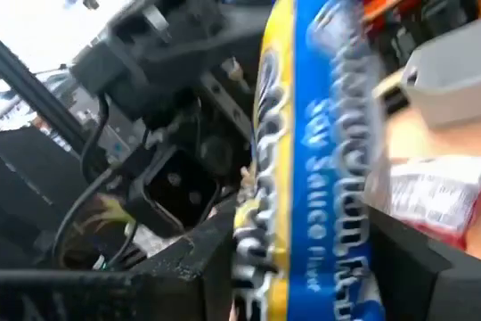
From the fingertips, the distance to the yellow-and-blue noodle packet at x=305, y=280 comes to 1.5 in.
